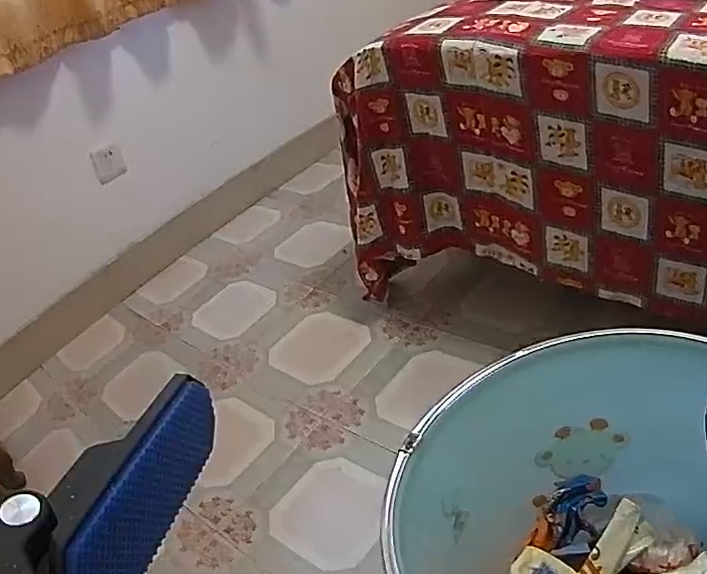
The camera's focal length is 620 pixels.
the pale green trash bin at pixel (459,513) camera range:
0.34 m
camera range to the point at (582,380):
0.34 m
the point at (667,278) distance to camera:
0.86 m
